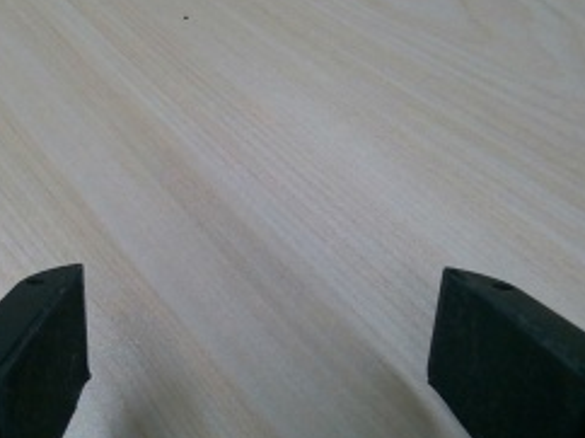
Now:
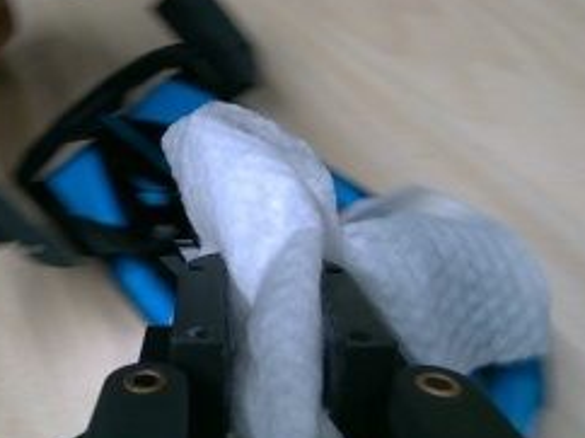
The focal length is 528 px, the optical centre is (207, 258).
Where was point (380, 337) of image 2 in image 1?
on the gripper
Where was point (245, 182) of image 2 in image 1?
out of view
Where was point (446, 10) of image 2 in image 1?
out of view
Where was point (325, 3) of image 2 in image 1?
out of view
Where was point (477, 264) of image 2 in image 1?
out of view
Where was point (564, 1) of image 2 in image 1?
out of view
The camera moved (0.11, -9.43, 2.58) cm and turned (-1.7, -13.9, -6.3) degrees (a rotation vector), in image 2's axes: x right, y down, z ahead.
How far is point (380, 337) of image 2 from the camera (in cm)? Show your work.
Same point in image 1: it moves with the camera, so can't triangulate
Depth by eye ≈ 7.1 cm
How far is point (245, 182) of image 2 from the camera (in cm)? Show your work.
Same point in image 1: out of view, so can't triangulate
Depth by eye ≈ 10.1 cm
